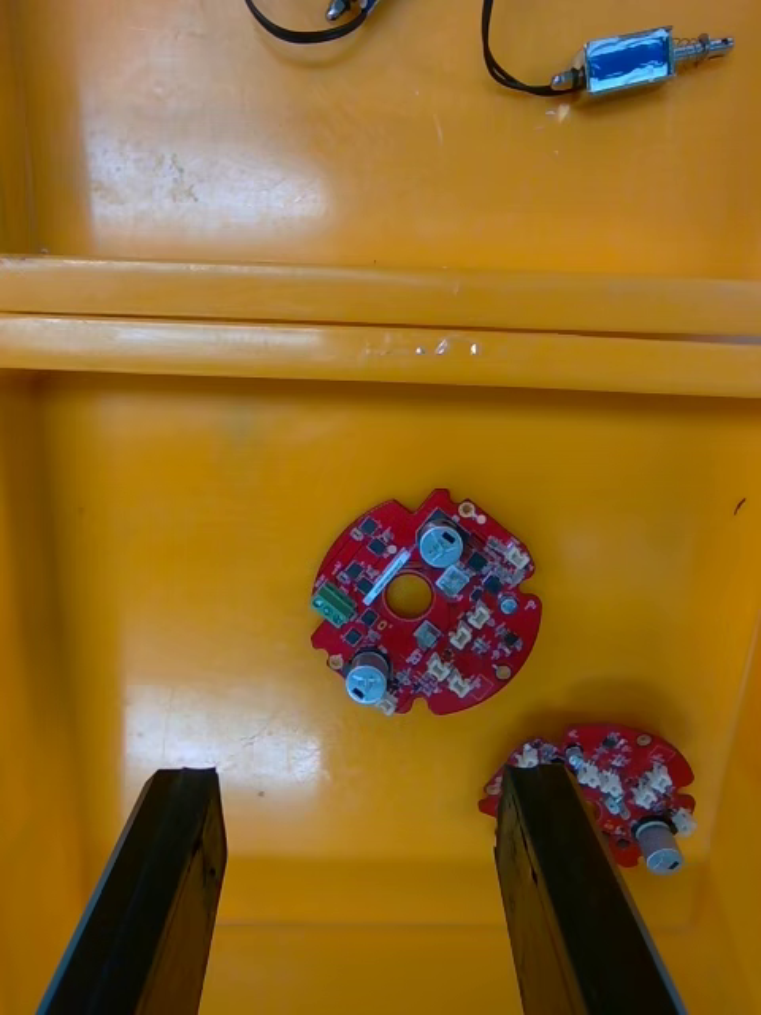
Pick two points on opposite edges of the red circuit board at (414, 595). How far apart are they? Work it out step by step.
True size ≈ 9.0 cm
Edge pixels: (342, 535), (512, 676)
Apparent size = √((512 - 342)² + (676 - 535)²) = 221 px
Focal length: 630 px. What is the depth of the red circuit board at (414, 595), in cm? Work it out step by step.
Distance from the camera = focal length × true size / apparent size = 630 × 9.0 / 221 = 25.7 cm
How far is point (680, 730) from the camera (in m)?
0.281
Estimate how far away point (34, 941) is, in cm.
26.2
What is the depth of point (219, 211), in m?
0.226
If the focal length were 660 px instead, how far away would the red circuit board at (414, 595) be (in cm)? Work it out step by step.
Distance from the camera = focal length × true size / apparent size = 660 × 9.0 / 221 = 26.9 cm
